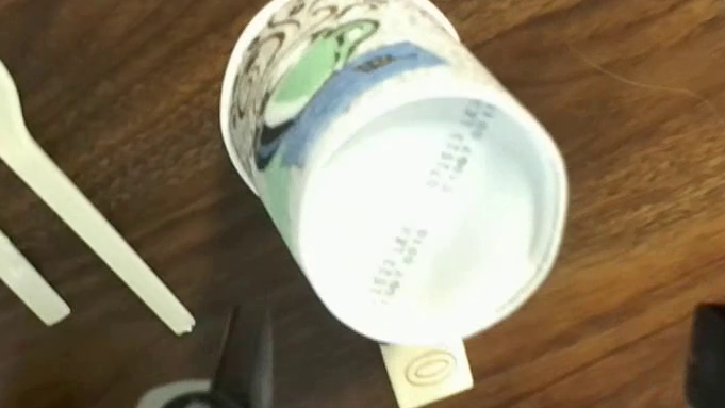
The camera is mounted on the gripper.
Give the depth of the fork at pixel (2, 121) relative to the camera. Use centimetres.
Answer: Approx. 25 cm.
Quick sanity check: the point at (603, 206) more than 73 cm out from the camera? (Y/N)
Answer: N.
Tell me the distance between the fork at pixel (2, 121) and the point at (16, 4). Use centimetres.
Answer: Approx. 4 cm.
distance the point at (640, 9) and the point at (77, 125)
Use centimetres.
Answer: Approx. 20 cm.
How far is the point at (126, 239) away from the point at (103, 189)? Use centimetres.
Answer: Approx. 2 cm.
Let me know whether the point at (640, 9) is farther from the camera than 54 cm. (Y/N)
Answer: N.
